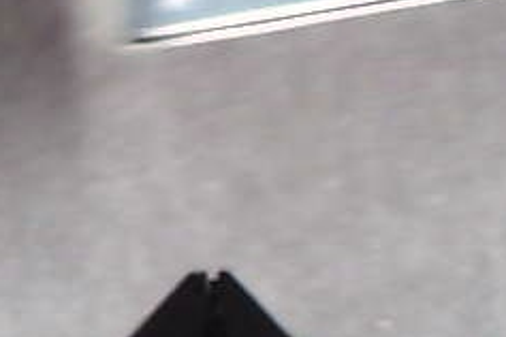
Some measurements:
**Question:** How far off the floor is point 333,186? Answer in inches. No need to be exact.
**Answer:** 0 in

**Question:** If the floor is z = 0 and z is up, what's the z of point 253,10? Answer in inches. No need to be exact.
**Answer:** 2 in

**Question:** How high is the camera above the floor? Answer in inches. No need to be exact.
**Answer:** 6 in

